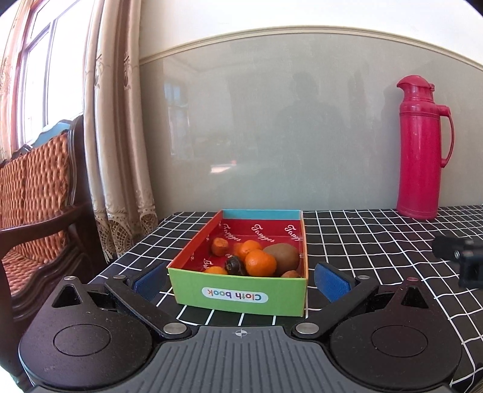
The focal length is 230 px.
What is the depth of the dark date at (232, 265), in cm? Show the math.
Physical size ≈ 2.5 cm
Edge pixels: (225, 265), (244, 265)
Size in pixels = 244 − 225 = 19 px
Depth = focal length × physical size / size in pixels = 230 × 2.5 / 19 = 30.3 cm
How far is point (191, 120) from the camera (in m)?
0.649
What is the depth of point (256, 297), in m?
0.242
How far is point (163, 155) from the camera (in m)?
0.702
